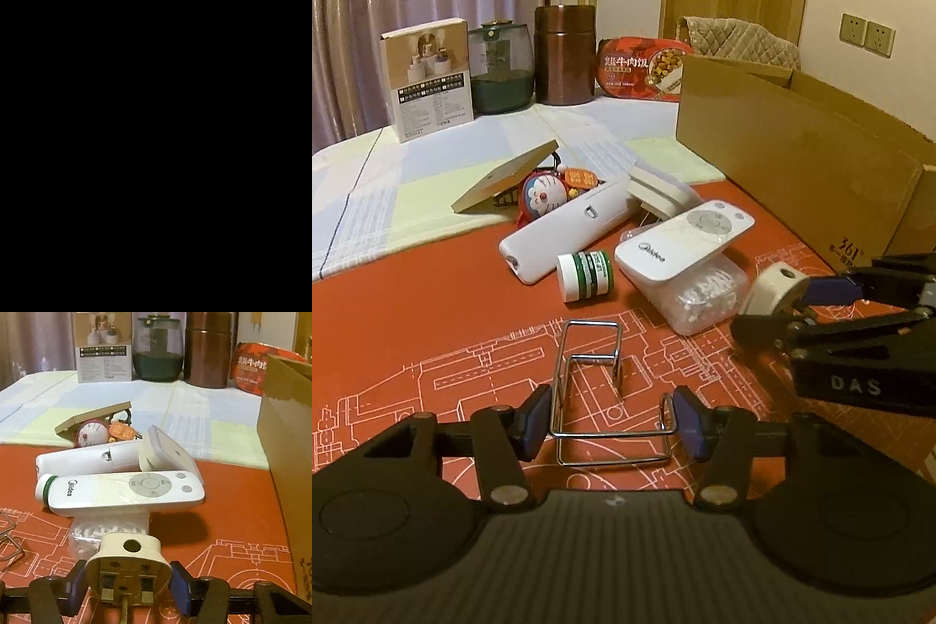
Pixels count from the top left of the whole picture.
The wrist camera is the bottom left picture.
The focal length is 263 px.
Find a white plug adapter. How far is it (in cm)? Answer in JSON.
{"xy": [128, 566], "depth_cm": 12.1}
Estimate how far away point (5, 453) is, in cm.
33.6
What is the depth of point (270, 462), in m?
0.289
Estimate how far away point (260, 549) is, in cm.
20.0
